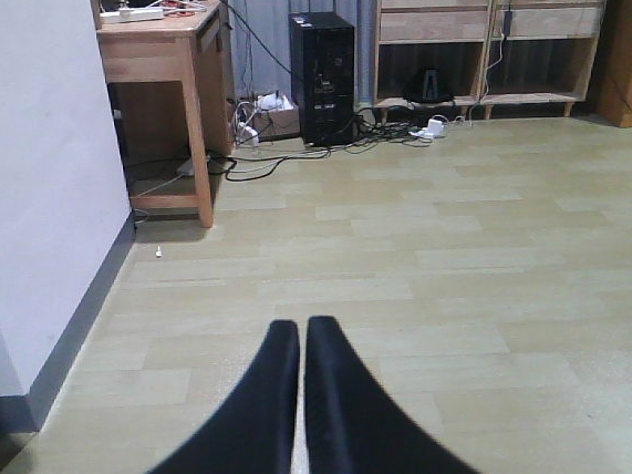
point (397,327) distance to camera (feet) = 5.1
point (594,471) distance to camera (feet) = 3.8
point (517,322) distance to camera (feet) = 5.1
point (145,60) distance to camera (feet) = 5.8
point (34,132) distance to camera (feet) = 4.1
point (446,401) distance to camera (feet) = 4.3
line length point (524,150) to point (397,327) (feet) = 5.2
point (517,322) ↔ point (594,471) distance (feet) = 1.6
